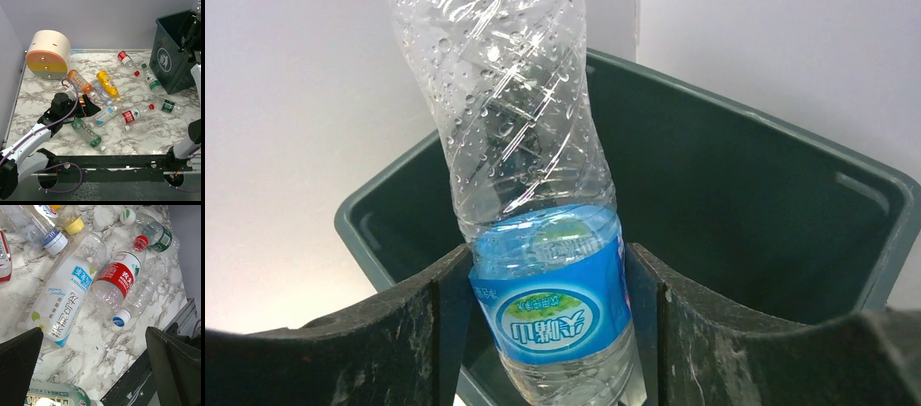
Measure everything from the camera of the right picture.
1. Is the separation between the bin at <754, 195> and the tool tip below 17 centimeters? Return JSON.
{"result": false}
